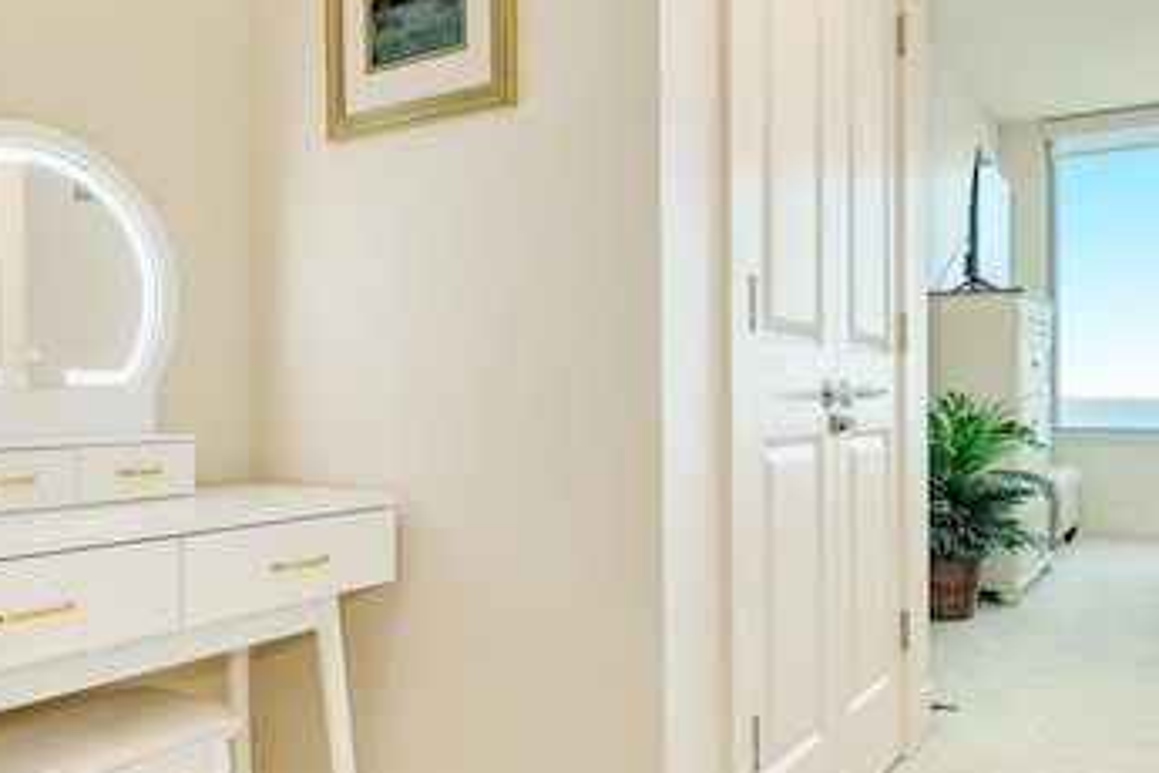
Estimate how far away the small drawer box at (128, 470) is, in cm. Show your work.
Endpoints: (75, 474), (195, 464)
True size: about 20.5 cm
Size in pixels = sqrt((195 - 75)^2 + (474 - 464)^2) = 120 px
Focal length: about 990 px
Distance from the camera = focal length * true size / size in pixels = 990 * 20.5 / 120 = 169.1 cm
